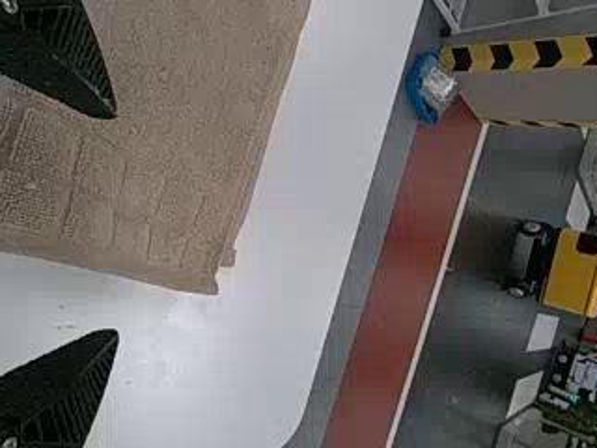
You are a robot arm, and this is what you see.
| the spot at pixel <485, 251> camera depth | 3.38 m |
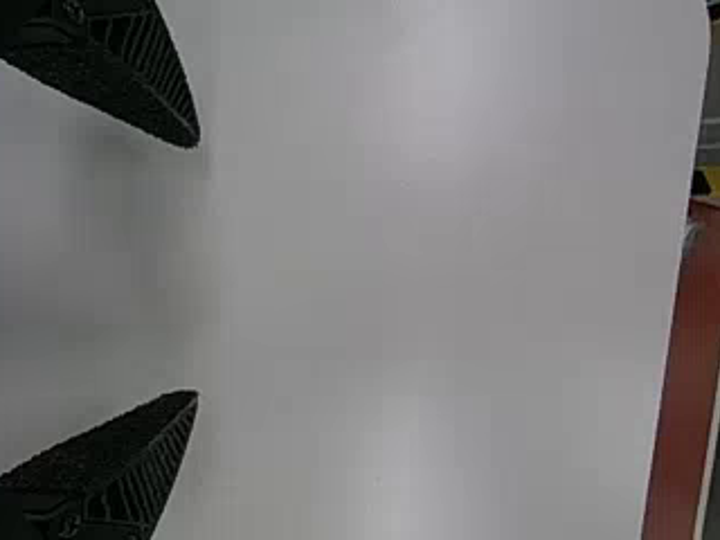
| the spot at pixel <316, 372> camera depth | 0.24 m |
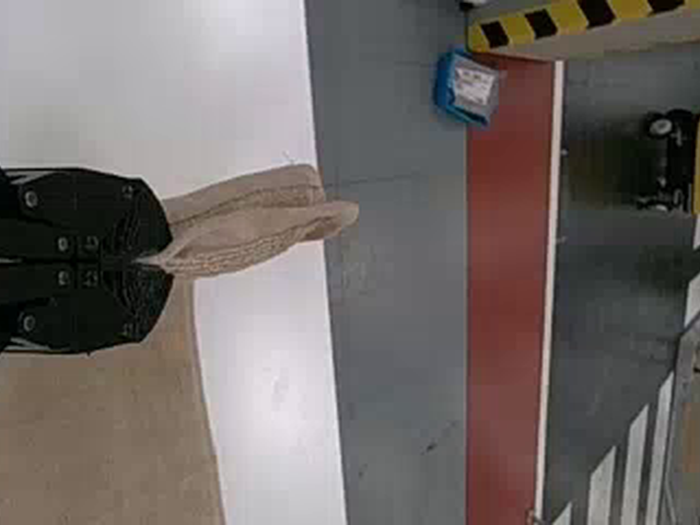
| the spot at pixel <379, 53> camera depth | 1.63 m |
